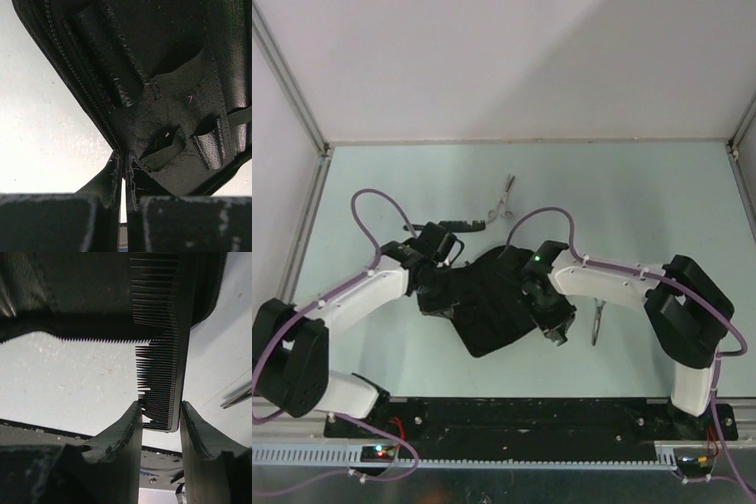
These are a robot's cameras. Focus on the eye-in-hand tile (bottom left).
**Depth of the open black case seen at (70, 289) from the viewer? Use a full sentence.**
In camera coordinates, the open black case seen at (70, 289) has a depth of 0.117 m.

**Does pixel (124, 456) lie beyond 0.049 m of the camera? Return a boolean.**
True

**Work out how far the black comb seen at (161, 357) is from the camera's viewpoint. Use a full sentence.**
The black comb seen at (161, 357) appears at a camera distance of 0.123 m.

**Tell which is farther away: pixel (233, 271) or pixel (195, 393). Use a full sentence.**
Depth comparison of pixel (233, 271) and pixel (195, 393): the farther is pixel (195, 393).

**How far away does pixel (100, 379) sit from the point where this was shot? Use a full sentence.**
The range from the camera to pixel (100, 379) is 0.181 m.

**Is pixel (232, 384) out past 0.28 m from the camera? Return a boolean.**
False

